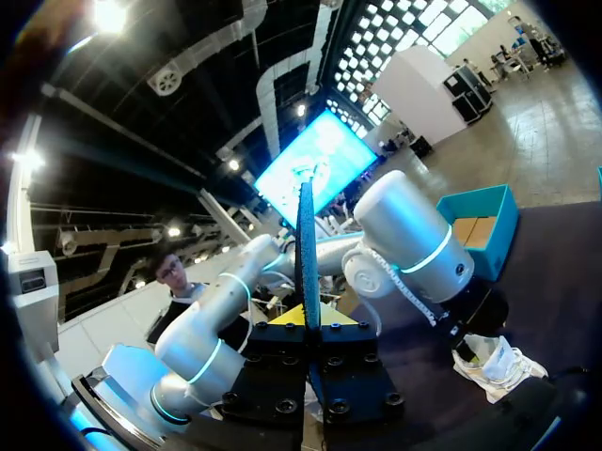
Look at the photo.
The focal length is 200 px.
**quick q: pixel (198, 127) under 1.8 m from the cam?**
no

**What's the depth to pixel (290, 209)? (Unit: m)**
approx. 1.89 m

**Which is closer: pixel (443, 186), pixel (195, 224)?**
pixel (443, 186)

